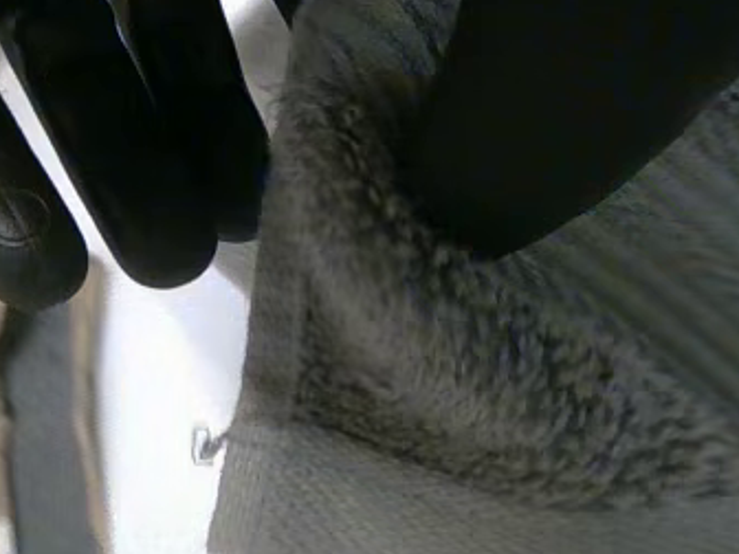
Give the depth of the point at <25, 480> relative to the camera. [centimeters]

It's 31.4 cm away.

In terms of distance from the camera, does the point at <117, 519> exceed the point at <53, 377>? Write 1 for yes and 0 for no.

0

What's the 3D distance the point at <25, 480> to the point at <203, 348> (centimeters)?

My estimate is 8.9 cm.

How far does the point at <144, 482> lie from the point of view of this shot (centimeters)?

28.2 cm, roughly.

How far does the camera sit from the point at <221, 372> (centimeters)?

Its depth is about 29.0 cm.

